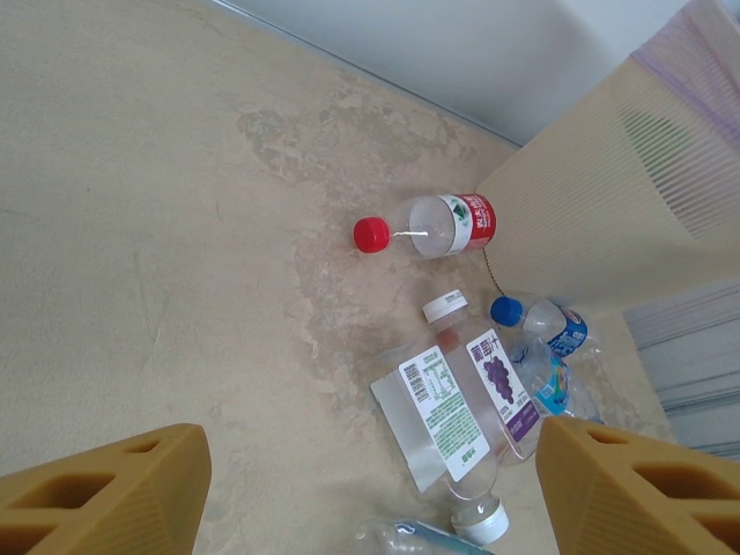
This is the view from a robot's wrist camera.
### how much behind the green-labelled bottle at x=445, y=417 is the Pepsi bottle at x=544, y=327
14.4 centimetres.

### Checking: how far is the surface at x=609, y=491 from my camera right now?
6.7 centimetres.

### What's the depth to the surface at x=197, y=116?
37.6 centimetres.

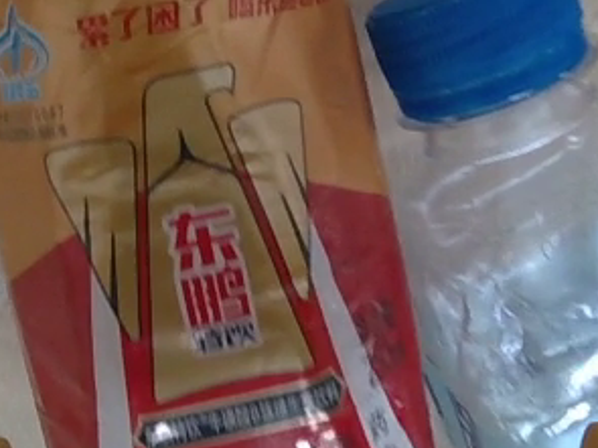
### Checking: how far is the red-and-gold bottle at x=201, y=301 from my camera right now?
10.0 centimetres.

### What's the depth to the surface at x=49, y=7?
8.7 centimetres.

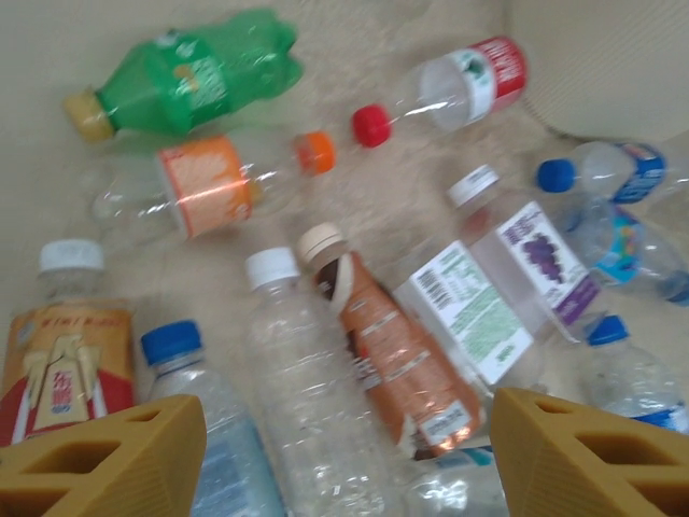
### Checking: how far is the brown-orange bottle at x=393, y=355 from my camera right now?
25.6 centimetres.

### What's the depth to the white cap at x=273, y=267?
25.6 centimetres.

